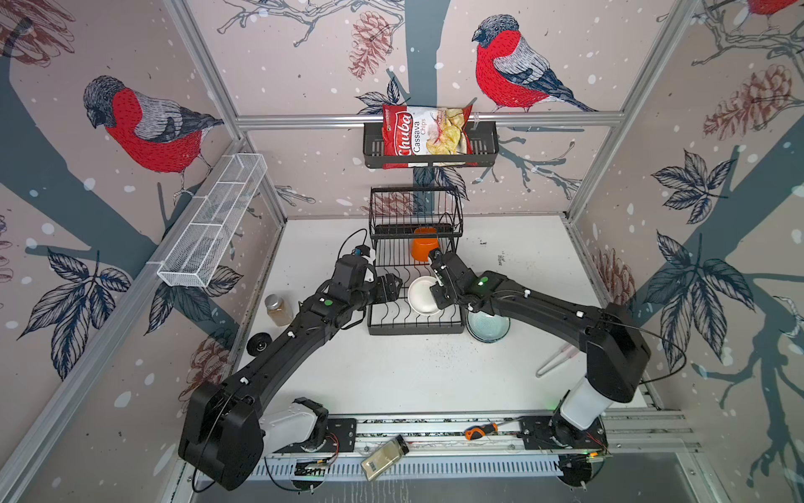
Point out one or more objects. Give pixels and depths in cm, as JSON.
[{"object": "orange handled screwdriver", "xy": [477, 432], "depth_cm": 73.5}, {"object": "beige electronic box", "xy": [375, 464], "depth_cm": 67.6}, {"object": "small jar with brown contents", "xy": [279, 310], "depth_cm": 87.8}, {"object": "red cassava chips bag", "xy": [413, 137], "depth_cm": 88.5}]
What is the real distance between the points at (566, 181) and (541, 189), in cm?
9.0
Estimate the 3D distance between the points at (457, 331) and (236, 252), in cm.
74.0
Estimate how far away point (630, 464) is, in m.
0.712
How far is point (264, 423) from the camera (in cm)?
49.8
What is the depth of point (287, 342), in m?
0.499
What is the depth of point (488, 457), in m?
0.721
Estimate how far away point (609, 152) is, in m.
1.014
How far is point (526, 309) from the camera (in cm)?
53.7
